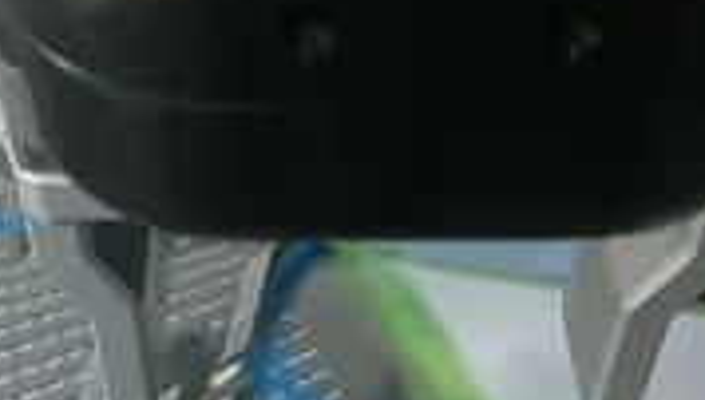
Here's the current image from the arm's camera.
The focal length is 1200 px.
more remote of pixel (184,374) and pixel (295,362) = Pixel (295,362).
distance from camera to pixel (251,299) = 22 cm.
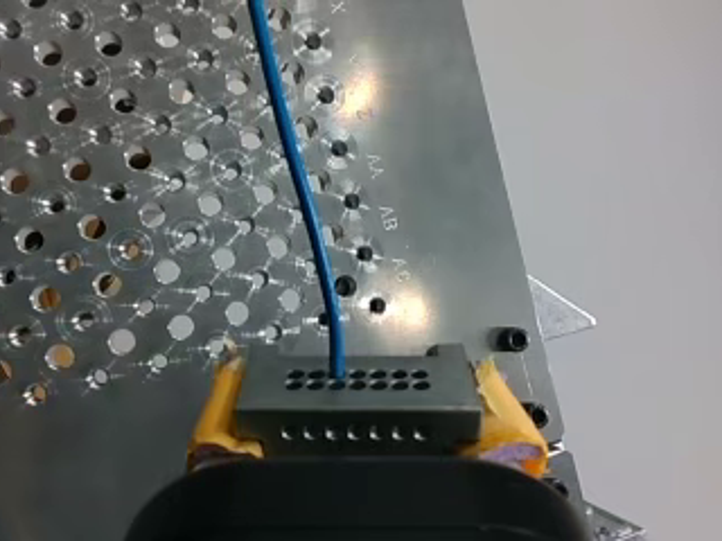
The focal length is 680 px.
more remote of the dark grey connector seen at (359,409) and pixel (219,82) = Pixel (219,82).
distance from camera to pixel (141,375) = 23 cm.
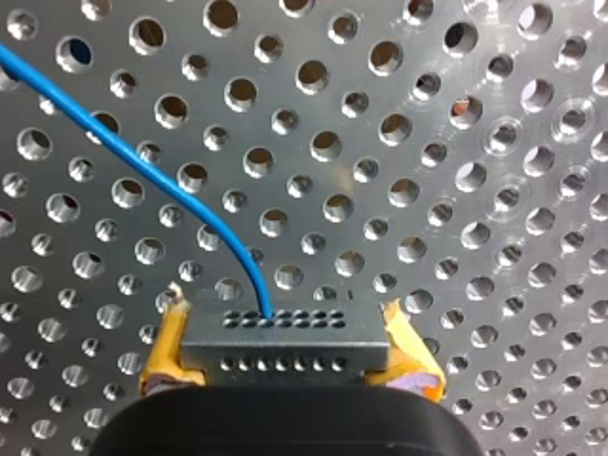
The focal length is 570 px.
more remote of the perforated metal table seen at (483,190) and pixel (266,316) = The perforated metal table seen at (483,190).
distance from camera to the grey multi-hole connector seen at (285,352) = 11 cm.
